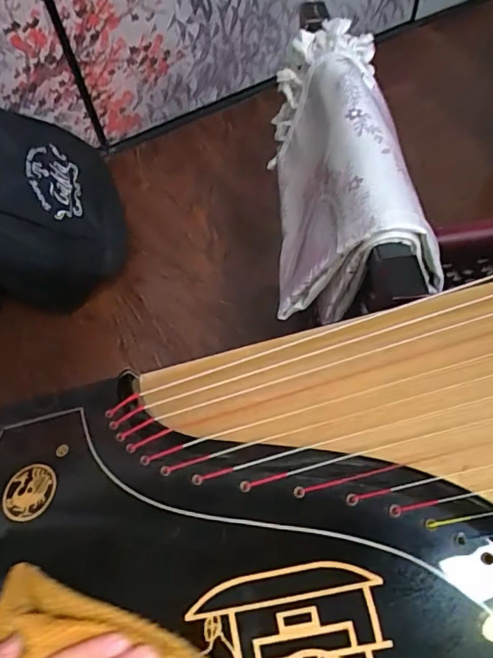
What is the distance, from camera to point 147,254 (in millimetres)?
1171

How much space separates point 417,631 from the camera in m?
0.280

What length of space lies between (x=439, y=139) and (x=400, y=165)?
0.916 m

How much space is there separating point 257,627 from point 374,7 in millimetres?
1484

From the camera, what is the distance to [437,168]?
1.289 metres

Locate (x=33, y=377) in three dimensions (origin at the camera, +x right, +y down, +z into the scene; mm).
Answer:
(-431, 97, 1025)

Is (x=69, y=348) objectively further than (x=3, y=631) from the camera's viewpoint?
Yes

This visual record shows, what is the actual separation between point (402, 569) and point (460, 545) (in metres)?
0.036

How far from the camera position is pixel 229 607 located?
298 millimetres

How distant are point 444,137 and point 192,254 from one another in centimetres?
69.4

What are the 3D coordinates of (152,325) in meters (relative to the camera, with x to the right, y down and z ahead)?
(-0.202, -0.008, 1.089)

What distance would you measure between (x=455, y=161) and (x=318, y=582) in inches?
48.17

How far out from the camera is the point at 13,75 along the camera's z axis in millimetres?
1009

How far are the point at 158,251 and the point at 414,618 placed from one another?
3.201 feet

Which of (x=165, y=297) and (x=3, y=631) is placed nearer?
(x=3, y=631)

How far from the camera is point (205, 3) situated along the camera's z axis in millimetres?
1101

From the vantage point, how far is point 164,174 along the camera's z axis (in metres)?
1.225

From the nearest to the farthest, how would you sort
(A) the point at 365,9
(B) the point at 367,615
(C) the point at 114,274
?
(B) the point at 367,615, (C) the point at 114,274, (A) the point at 365,9

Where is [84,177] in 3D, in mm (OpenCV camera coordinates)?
(-341, -319, 1070)

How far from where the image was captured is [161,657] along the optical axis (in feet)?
0.941

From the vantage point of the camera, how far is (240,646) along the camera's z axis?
29.2 centimetres

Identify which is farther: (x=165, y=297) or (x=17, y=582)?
(x=165, y=297)

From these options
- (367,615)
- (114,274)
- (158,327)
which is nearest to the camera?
(367,615)
